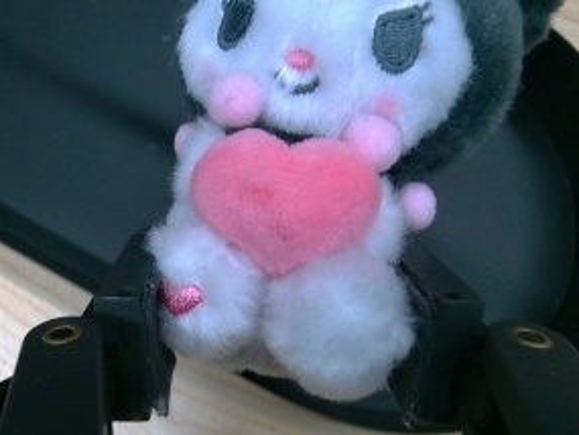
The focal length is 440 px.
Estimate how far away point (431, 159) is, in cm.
7.7
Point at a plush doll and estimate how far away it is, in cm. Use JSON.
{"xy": [348, 90], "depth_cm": 6.8}
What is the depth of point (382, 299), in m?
0.071
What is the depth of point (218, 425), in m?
0.157
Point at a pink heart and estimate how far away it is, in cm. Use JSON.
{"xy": [285, 198], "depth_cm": 6.6}
